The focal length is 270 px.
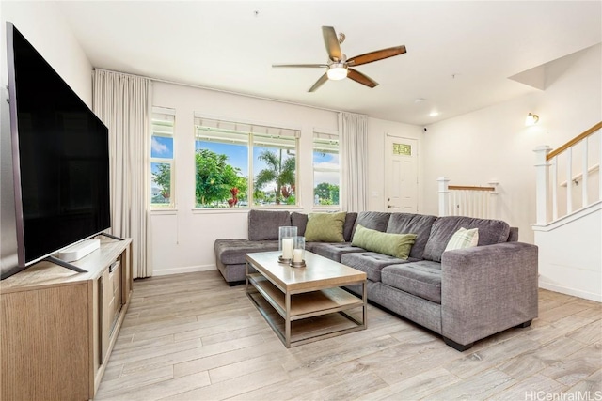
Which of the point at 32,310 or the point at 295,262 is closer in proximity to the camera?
the point at 32,310

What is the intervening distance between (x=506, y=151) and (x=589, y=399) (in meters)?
4.31

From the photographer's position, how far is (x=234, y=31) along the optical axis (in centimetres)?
270

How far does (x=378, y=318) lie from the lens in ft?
7.86

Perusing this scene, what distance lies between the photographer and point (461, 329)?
1856mm

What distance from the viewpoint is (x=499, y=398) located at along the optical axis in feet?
4.72

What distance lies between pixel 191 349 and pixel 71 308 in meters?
0.86

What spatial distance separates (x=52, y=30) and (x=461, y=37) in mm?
3725

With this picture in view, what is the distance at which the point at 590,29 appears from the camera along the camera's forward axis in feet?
8.73

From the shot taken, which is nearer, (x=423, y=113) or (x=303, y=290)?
(x=303, y=290)

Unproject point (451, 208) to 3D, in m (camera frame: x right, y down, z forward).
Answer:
(2.53, 0.13, 4.62)

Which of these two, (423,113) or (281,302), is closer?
(281,302)

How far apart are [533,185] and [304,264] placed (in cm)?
426

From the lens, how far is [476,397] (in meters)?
1.44

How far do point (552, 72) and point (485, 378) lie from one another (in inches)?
188

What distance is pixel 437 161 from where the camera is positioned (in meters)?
5.89

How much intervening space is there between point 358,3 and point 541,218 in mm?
3300

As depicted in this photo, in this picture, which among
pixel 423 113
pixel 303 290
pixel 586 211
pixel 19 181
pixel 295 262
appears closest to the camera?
pixel 19 181

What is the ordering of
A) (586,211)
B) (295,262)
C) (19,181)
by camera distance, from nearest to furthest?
(19,181), (295,262), (586,211)

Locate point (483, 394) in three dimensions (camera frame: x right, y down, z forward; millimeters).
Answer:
(977, 1040, 1466)

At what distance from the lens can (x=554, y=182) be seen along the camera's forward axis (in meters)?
3.32

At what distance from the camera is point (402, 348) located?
6.28ft

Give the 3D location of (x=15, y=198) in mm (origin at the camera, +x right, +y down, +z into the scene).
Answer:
(-1201, -8, 1155)
